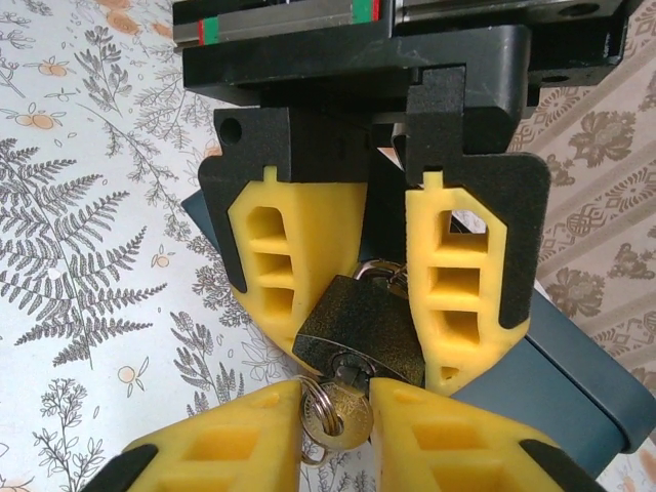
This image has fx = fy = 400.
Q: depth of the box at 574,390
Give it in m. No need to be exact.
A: 0.12
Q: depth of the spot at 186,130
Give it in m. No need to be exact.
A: 0.33
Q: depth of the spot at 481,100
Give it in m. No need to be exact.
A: 0.07
